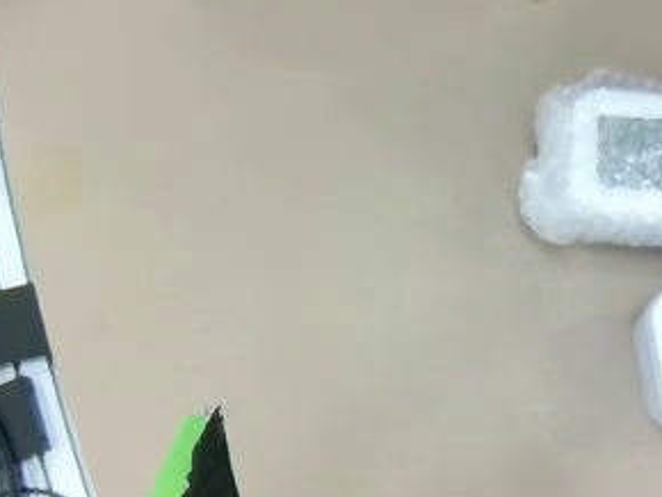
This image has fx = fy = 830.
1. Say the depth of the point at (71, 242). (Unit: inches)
19.2 in.
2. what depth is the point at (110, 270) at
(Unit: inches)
18.8 in.
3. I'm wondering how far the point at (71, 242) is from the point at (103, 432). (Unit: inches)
4.6 in.
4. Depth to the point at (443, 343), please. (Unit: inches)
17.3 in.
